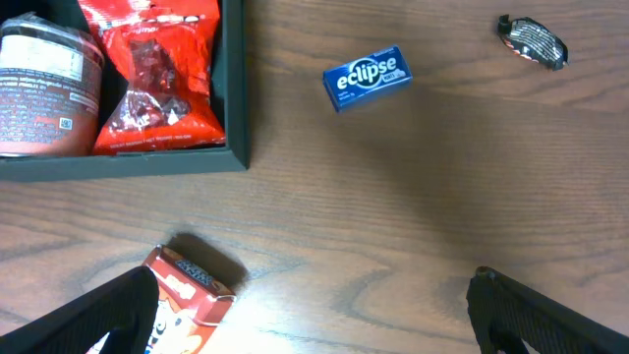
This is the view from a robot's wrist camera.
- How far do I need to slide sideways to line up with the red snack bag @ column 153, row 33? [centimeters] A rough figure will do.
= left 13
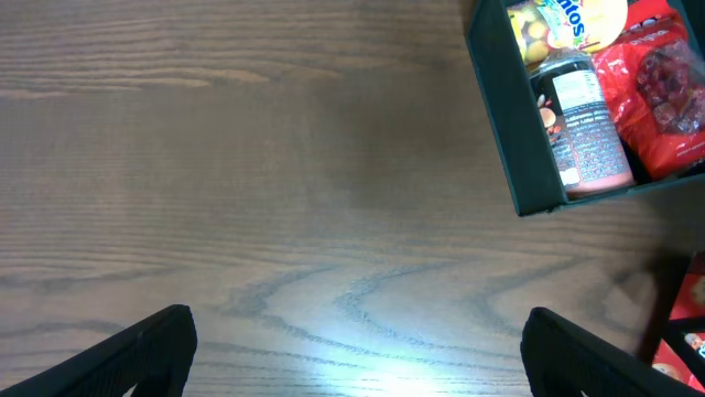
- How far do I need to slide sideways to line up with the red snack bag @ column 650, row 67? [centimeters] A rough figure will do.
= right 23
